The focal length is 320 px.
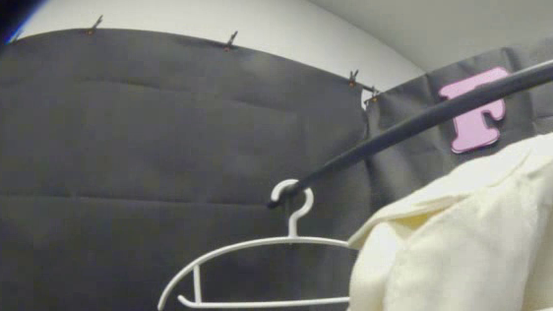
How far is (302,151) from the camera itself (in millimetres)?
1166

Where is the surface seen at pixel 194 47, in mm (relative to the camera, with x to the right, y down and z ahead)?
(-394, -523, 1246)

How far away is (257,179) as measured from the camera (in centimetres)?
101.9

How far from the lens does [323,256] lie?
36.47 inches

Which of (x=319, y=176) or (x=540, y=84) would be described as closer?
(x=540, y=84)

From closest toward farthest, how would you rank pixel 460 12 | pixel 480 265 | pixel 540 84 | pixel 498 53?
pixel 480 265
pixel 540 84
pixel 498 53
pixel 460 12

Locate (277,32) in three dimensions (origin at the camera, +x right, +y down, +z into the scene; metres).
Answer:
(-0.088, -1.069, 2.296)

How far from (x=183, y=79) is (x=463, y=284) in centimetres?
120.6

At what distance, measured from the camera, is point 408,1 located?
2488 millimetres

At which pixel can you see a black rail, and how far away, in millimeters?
(491, 93), 197 millimeters

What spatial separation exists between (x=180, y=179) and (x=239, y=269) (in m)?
0.340

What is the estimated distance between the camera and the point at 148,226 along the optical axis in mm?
799

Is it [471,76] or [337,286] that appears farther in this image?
[471,76]

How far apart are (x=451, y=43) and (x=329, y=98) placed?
229.1cm

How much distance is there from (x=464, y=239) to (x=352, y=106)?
1444 millimetres

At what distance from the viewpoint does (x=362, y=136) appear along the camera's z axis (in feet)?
4.469

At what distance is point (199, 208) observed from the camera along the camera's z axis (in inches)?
34.98

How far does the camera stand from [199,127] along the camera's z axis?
104.8 centimetres
